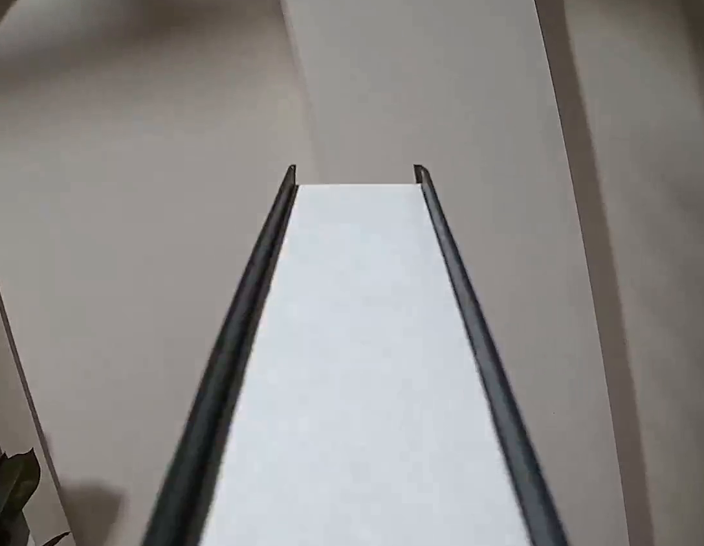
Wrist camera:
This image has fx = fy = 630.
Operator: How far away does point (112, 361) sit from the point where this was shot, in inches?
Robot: 56.8 in
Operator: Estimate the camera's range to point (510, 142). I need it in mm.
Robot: 1302 mm
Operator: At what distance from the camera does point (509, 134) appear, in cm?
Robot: 130.2 cm
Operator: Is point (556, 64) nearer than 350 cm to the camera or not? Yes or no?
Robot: Yes
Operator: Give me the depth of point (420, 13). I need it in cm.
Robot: 128.2 cm
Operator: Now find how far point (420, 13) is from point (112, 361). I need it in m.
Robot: 1.012 m
